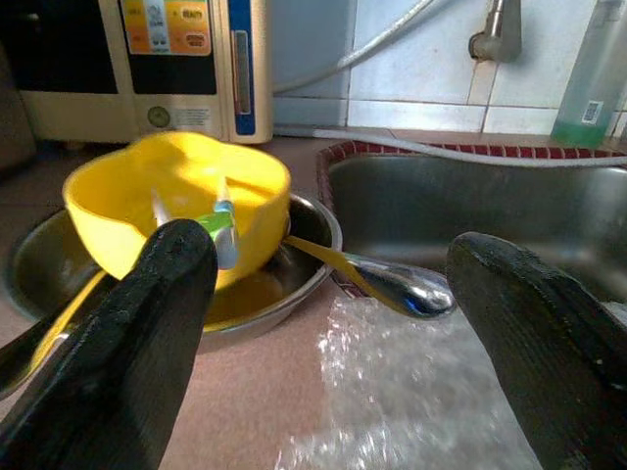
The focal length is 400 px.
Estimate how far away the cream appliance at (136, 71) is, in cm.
32.9
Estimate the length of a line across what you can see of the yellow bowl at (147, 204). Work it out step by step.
True size ≈ 10.0 cm
Edges: (64, 196), (286, 218)
Size in pixels = sqrt((286 - 64)^2 + (218 - 196)^2) = 223 px
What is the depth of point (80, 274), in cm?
19.6
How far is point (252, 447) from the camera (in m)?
0.13
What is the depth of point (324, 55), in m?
0.49
